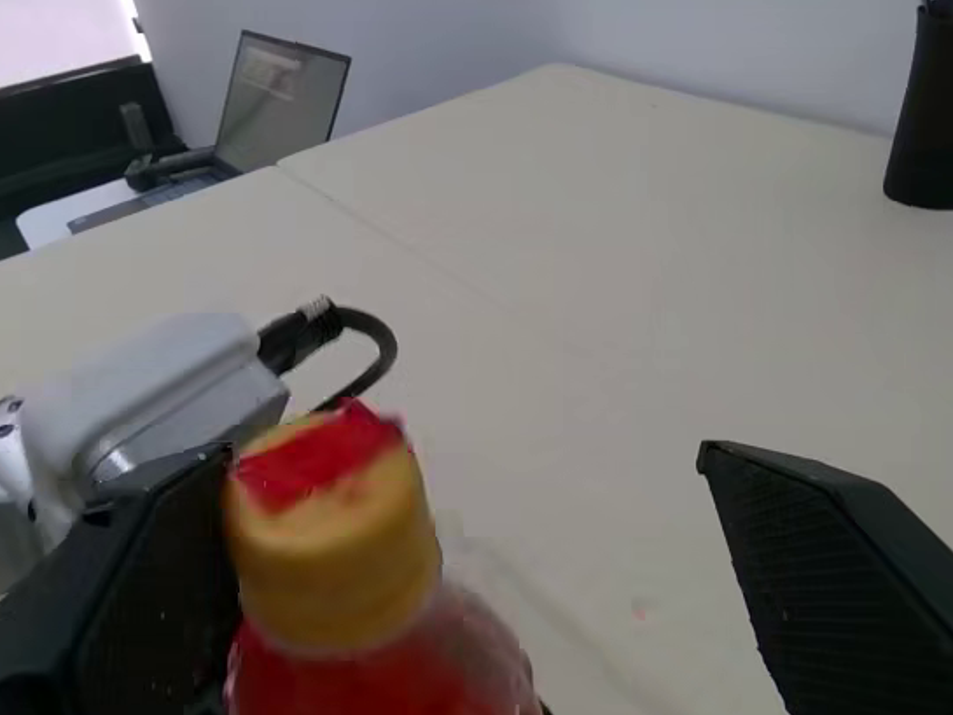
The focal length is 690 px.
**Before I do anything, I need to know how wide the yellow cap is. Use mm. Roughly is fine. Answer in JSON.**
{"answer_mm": 26}

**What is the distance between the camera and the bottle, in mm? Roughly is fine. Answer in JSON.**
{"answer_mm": 99}

